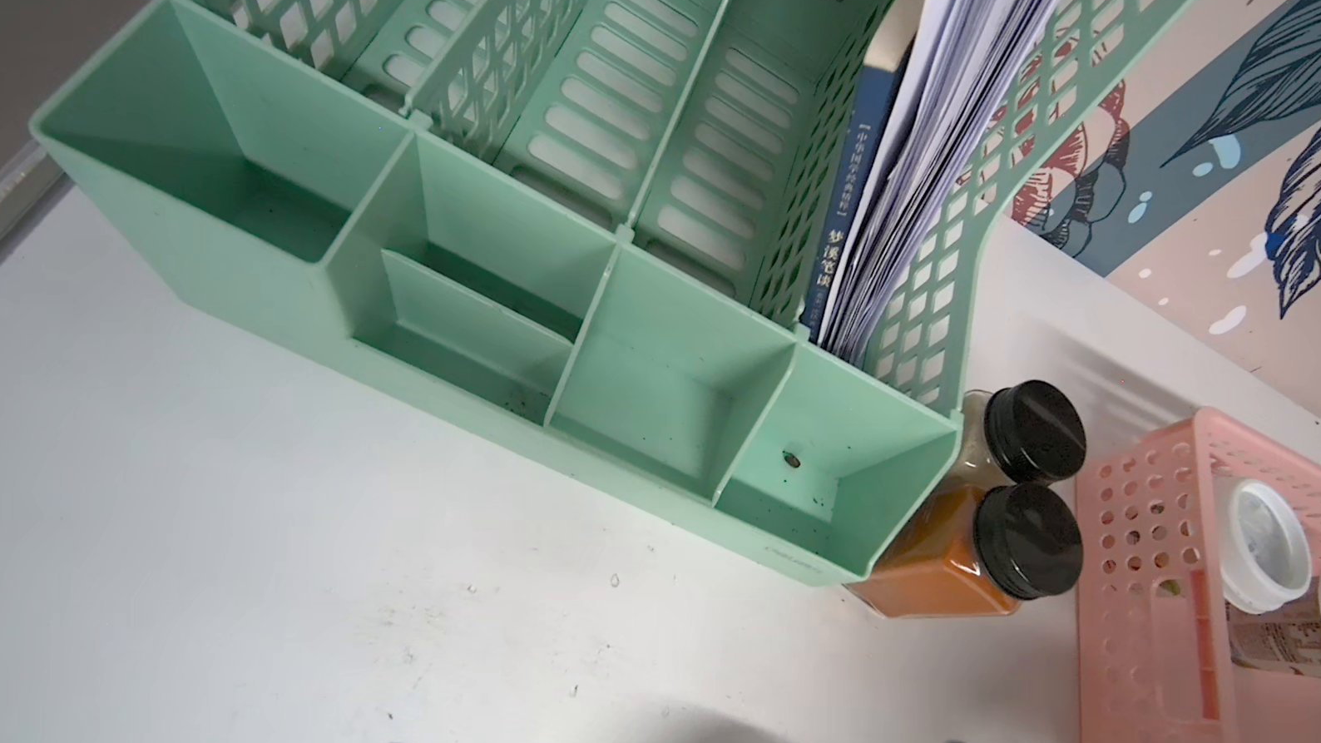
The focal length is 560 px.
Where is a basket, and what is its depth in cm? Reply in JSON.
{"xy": [1187, 721], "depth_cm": 27.5}
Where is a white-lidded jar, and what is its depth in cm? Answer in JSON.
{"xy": [1264, 555], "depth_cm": 31.0}
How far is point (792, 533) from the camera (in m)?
0.30
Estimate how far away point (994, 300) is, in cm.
40.8
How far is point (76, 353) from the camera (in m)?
0.22
